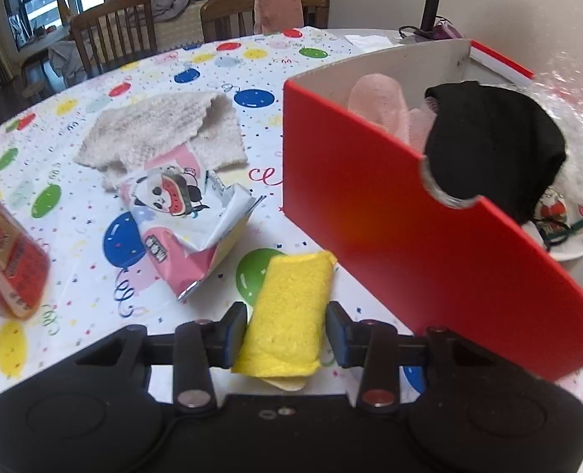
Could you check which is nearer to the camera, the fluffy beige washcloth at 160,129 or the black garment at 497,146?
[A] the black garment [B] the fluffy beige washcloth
[A]
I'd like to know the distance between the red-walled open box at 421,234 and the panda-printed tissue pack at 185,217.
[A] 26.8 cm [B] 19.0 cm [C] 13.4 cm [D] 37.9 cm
[C]
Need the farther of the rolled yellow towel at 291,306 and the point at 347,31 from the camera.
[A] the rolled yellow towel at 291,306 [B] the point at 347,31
[B]
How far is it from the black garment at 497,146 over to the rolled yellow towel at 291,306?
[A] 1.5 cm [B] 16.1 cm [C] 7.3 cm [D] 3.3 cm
[B]
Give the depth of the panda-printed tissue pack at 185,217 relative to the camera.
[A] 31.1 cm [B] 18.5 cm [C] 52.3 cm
[B]
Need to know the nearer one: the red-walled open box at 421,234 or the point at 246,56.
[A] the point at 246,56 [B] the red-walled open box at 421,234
[B]
